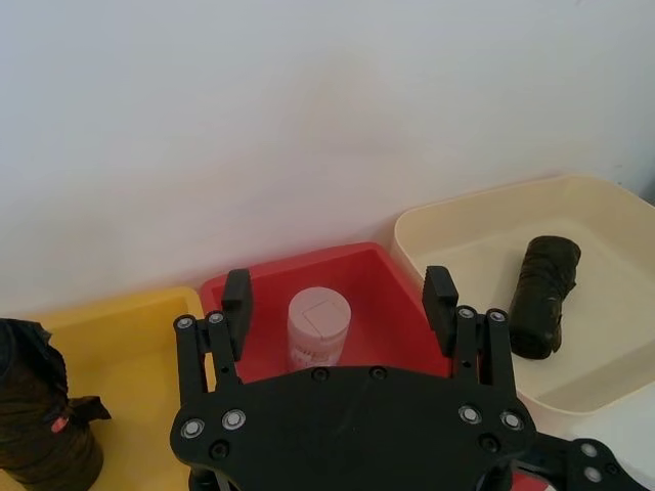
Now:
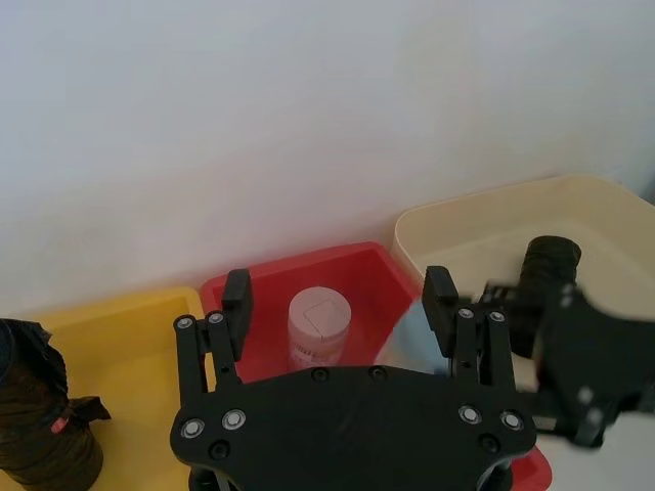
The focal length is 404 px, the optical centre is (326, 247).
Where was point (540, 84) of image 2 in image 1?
[540, 84]
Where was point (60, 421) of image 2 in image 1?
[61, 421]
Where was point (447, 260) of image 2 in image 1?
[447, 260]
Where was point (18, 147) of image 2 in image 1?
[19, 148]
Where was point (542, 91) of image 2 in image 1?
[542, 92]
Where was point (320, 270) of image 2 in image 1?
[320, 270]
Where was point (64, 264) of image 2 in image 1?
[65, 264]
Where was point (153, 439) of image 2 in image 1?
[152, 438]
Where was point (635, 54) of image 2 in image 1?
[634, 55]
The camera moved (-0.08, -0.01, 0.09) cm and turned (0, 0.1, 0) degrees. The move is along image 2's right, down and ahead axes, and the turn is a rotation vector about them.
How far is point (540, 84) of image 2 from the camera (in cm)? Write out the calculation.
Same point in image 1: (540, 84)
Lens distortion: small
Without the rotation = (540, 84) rotated by (0, -0.1, 0) degrees = (539, 84)
Disparity in x = 539 - 540 = -1 px, too small to triangulate
Depth by eye: about 44.8 cm
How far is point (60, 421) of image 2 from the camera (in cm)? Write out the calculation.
Same point in image 1: (61, 421)
Lens distortion: small
Without the rotation = (61, 421) rotated by (0, -0.1, 0) degrees = (60, 421)
Disparity in x = 60 - 60 = 0 px, too small to triangulate
Depth by eye: about 23.3 cm
